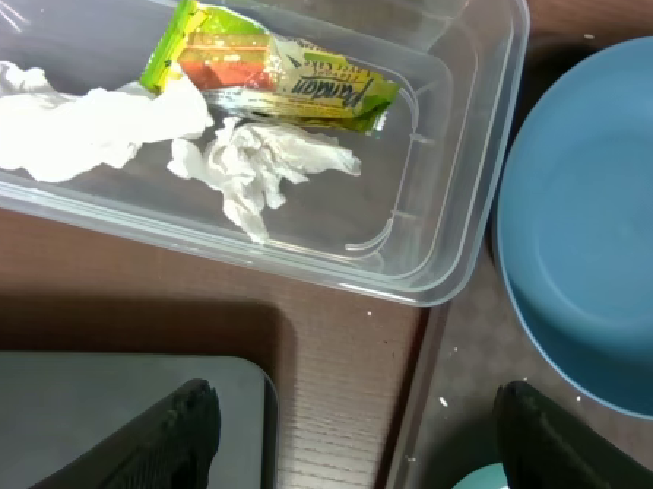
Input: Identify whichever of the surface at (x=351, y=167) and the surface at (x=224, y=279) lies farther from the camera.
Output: The surface at (x=224, y=279)
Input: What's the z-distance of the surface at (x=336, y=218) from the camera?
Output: 10.8 in
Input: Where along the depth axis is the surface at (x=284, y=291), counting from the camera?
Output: 10.9 in
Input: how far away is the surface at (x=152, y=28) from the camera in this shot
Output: 10.7 in
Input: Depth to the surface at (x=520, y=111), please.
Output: 11.1 in
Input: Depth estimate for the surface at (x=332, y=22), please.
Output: 10.4 in
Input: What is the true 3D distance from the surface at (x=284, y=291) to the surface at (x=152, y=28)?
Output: 6.6 in
